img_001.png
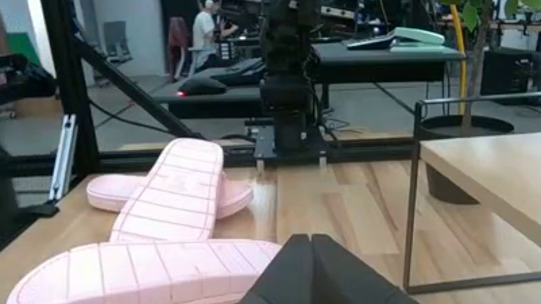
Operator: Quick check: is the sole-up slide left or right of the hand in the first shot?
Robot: Left.
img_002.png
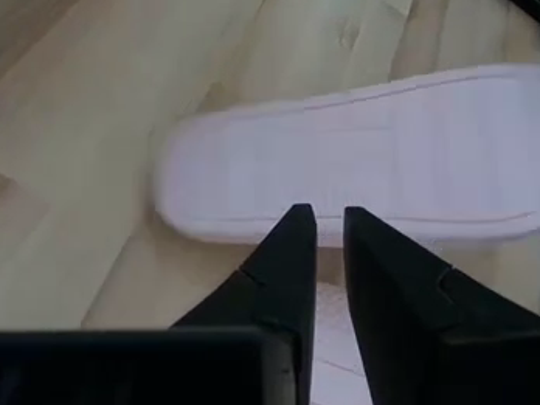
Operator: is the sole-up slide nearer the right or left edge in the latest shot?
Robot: Right.
